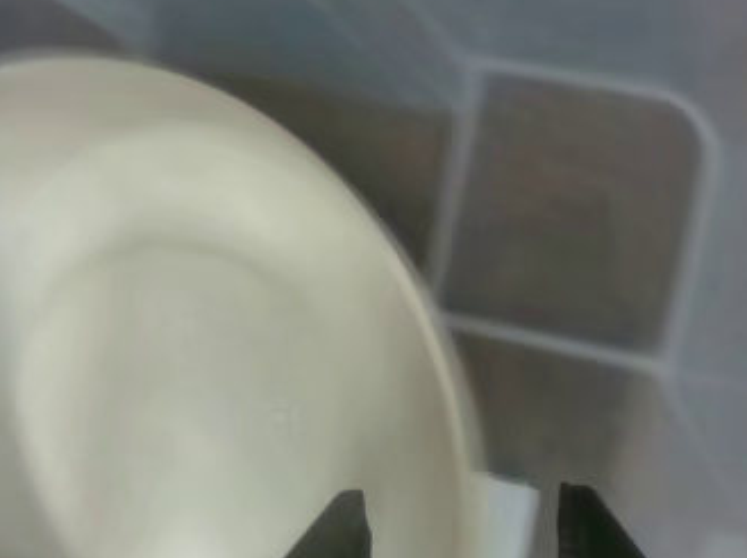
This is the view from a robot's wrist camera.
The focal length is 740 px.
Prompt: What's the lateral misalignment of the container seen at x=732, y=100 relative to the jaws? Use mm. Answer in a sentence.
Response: That's 79 millimeters right.

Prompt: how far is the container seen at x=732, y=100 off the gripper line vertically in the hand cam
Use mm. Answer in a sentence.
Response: Offset is 27 millimeters up.

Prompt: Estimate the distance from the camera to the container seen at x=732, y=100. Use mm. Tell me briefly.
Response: 204 millimeters.

